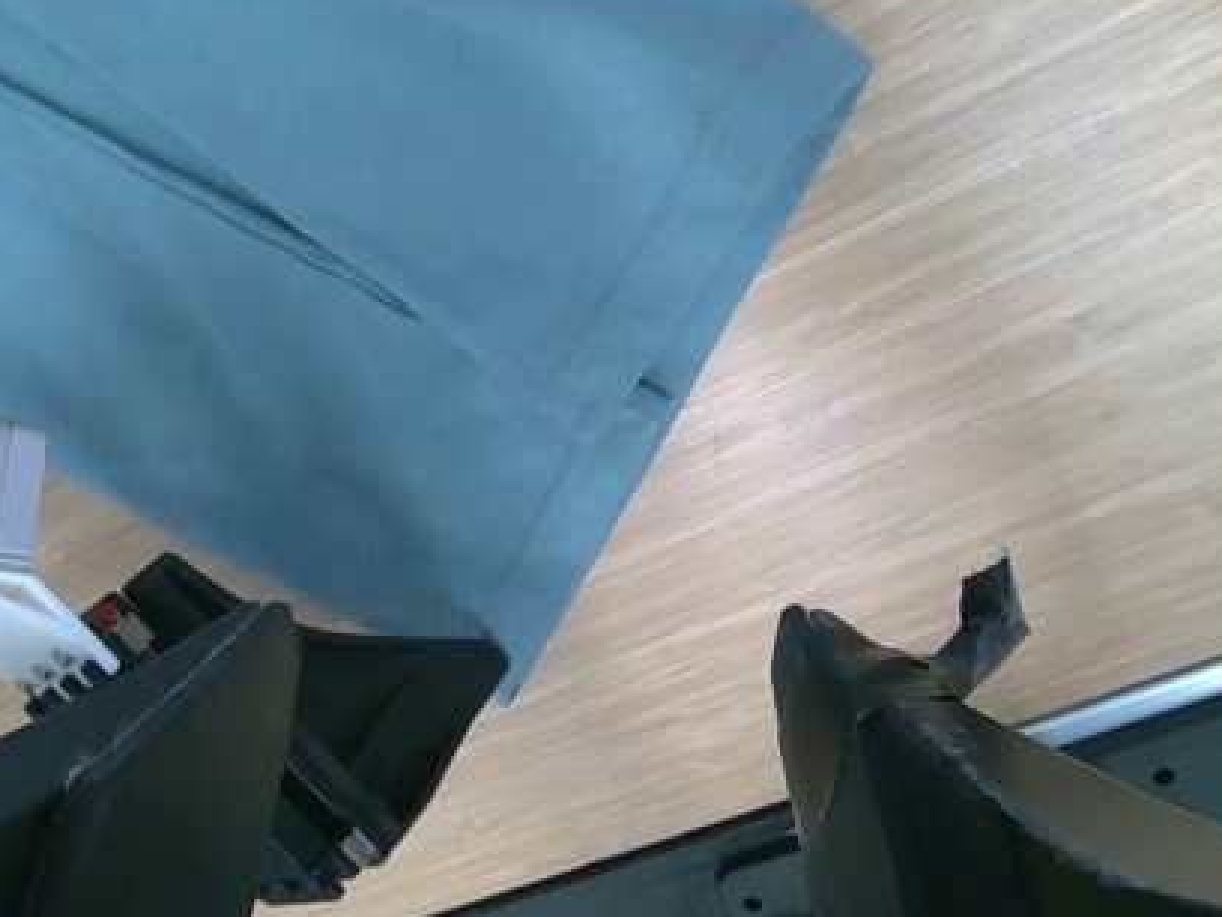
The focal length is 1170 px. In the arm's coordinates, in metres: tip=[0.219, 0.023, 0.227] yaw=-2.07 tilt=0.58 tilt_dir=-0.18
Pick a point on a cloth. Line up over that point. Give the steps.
Cloth: pixel (285, 141)
Going straight down, the gripper lands at: (688, 326)
Error right in the image ≈ -0.122 m
Error up in the image ≈ 0.052 m
Image right, in the arm's axes = (cos(yaw), sin(yaw)) = (cos(-2.07), sin(-2.07)) = (-0.479, -0.878)
Image up, in the arm's axes = (-sin(yaw), cos(yaw)) = (0.878, -0.479)
Move = error right × image right + error up × image up = -0.122 × (-0.479, -0.878) + 0.052 × (0.878, -0.479) = (0.104, 0.082) m
Goal = tip + move = (0.219, 0.023) + (0.104, 0.082) = (0.323, 0.105) m
Length of the move = √(0.104² + 0.082²) = 0.132 m
Already lined up (within 0.02 m)? 0.132 ≥ 0.02, so no
